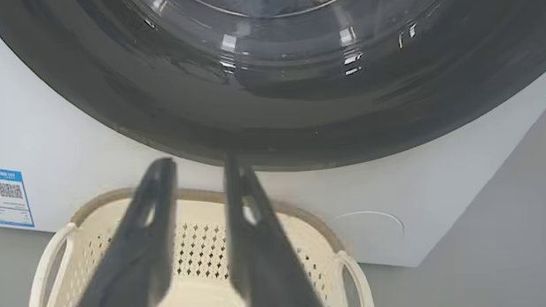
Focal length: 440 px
Input: I'd like to know which is nearer the camera: pixel [510, 190] or pixel [376, 96].
1) pixel [510, 190] 2) pixel [376, 96]
Output: 2
Input: Depth reading at pixel [313, 210]?
1) 93 in 2) 200 in 3) 44 in 4) 20 in
Output: 4
Input: how about pixel [299, 105], is it farther than 6 in from the camera
1) Yes 2) No
Output: 1
Input: Range to pixel [219, 101]?
1) 7 in 2) 14 in 3) 4 in 4) 2 in
Output: 2
Input: Looking at this photo, what's the depth of pixel [480, 71]?
1) 14 in 2) 30 in
Output: 1
Input: I'm wondering how far pixel [313, 210] is from pixel [219, 101].
1) 8 in 2) 18 in 3) 4 in 4) 2 in
Output: 1
